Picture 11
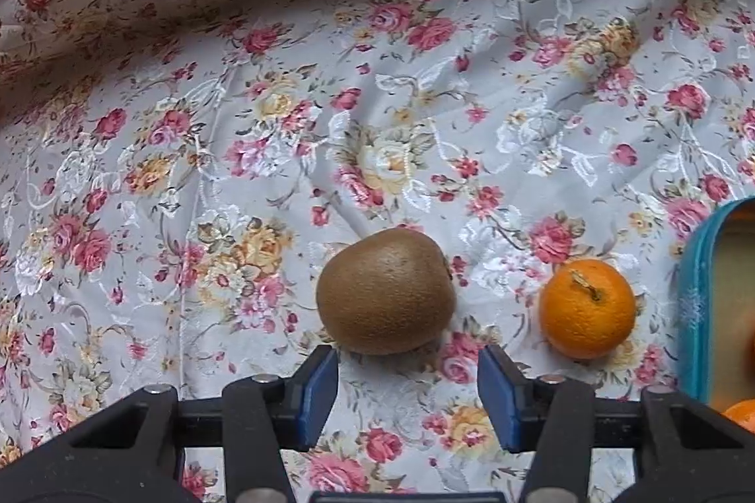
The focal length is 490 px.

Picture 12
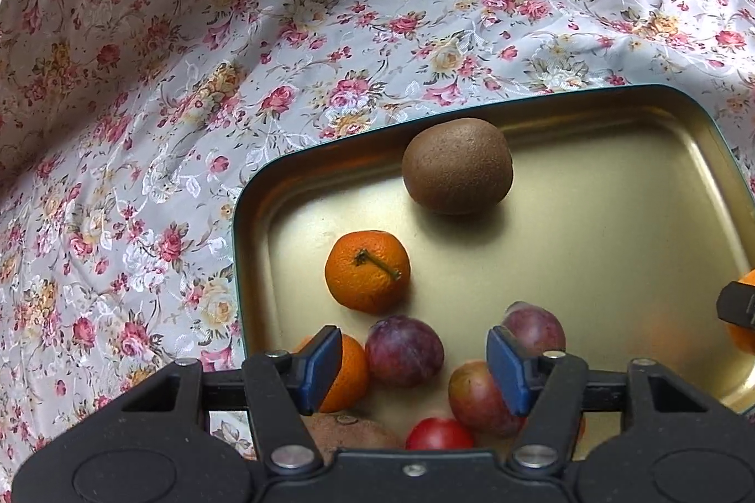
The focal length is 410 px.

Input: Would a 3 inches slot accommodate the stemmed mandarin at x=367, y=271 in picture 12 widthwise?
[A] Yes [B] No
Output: A
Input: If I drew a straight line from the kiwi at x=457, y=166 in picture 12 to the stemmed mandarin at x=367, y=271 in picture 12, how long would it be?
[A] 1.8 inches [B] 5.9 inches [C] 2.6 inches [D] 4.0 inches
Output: C
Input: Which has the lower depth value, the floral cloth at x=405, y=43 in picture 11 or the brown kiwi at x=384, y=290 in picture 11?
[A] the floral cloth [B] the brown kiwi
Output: B
